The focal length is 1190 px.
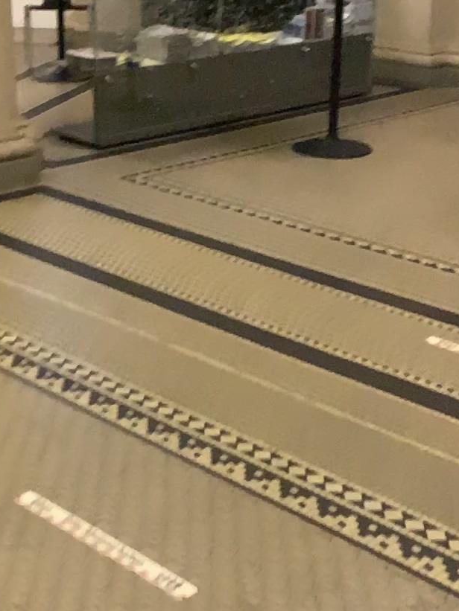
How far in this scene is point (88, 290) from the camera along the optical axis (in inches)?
169

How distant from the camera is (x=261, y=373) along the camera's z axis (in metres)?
3.66

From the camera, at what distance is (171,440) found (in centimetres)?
325

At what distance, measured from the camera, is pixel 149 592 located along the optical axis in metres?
2.57

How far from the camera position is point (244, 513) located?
2.89 meters

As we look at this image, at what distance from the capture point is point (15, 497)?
9.64ft

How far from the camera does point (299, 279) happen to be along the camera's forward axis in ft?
14.6
